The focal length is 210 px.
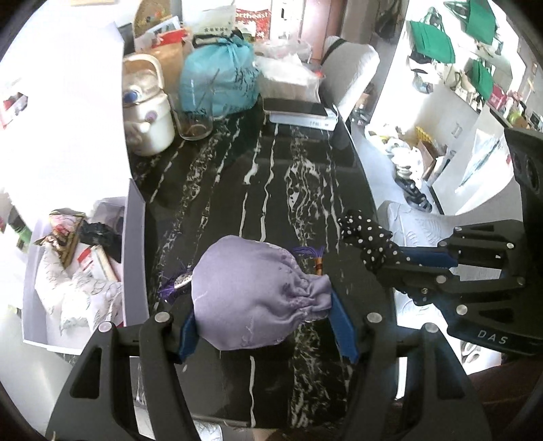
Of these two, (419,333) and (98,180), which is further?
(98,180)

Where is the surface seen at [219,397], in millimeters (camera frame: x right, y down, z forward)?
(-58, 197, 169)

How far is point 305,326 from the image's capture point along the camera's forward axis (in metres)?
0.235

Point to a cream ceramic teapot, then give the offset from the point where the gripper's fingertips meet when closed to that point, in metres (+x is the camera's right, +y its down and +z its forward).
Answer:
[146, 112], offset (-0.222, -0.232, 0.157)

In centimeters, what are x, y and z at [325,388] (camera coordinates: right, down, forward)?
(6.8, 20.4, 19.0)

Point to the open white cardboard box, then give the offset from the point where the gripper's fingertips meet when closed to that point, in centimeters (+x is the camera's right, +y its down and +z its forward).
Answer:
(135, 244), offset (-17.9, -0.6, 10.4)

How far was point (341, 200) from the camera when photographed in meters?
0.374

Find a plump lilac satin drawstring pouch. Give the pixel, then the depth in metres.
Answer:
[257, 295], 0.085 metres

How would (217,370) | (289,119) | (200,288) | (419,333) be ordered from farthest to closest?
(289,119), (217,370), (200,288), (419,333)

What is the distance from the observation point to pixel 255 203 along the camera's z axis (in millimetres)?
331

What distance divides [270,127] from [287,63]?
225 millimetres

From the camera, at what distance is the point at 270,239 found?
29.9 centimetres

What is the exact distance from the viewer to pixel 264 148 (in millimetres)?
420

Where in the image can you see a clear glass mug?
(195,115)

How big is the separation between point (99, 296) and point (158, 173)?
23.1 centimetres

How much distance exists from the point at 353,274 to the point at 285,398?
7.88 inches

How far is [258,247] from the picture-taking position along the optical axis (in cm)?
10.2

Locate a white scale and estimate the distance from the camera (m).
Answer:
(303,121), 0.486 m

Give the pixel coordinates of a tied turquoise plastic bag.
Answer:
[221,81]

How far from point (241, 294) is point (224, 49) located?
1.592 ft

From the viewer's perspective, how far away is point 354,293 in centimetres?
27.2

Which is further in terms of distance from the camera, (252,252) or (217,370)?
(217,370)

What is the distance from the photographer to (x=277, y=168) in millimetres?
392
